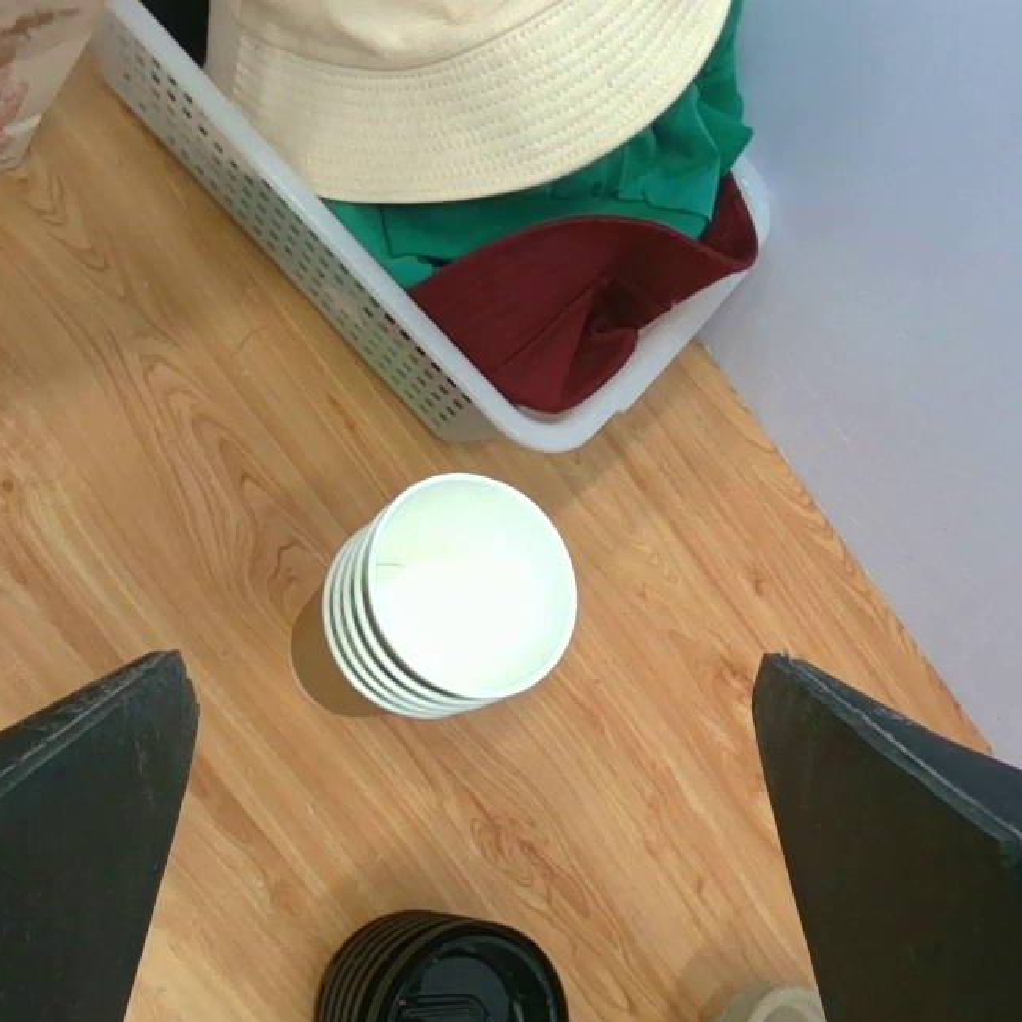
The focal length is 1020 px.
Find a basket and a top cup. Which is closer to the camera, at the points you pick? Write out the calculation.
Basket: pixel (154, 76), depth: about 47.3 cm
Top cup: pixel (469, 576), depth: about 40.3 cm
Comparison: 40.3 < 47.3
Answer: top cup
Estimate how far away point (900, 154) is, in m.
0.535
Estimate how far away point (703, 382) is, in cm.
68.2
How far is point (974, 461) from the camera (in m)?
0.604
